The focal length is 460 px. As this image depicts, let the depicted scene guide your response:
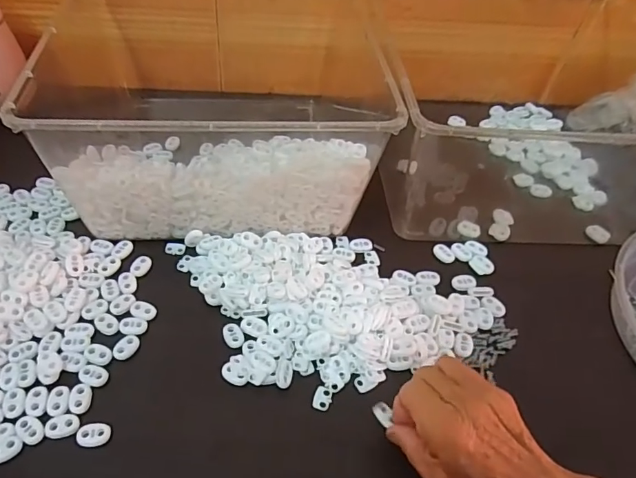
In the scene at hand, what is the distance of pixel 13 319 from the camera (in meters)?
0.352

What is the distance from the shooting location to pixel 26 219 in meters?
0.439

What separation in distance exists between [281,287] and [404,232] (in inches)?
6.16

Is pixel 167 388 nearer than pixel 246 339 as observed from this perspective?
Yes

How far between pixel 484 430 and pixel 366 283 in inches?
6.52

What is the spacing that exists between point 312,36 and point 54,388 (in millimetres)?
492

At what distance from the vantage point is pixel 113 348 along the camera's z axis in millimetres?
356

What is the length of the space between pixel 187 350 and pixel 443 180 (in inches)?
12.44

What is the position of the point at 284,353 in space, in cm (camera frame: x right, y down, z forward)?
(-2.8, 9.2, 36.5)

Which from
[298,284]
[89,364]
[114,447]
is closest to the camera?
[114,447]

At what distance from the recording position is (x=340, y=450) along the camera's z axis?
0.334 m

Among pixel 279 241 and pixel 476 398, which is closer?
pixel 476 398

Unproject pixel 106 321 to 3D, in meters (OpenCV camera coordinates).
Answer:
(-0.177, 0.069, 0.371)

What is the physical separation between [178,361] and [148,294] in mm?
75

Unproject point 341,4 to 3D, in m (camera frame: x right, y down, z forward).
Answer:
(0.026, -0.275, 0.568)

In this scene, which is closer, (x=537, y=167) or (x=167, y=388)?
(x=167, y=388)

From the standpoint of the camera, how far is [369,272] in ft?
1.430

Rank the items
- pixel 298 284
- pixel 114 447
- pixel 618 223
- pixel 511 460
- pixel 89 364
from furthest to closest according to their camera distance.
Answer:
pixel 618 223
pixel 298 284
pixel 89 364
pixel 114 447
pixel 511 460

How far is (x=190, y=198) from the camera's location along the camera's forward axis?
15.89 inches

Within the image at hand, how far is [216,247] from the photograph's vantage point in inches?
16.80

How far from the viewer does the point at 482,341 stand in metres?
0.403

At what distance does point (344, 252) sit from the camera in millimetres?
453

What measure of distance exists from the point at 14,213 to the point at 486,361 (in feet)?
1.517
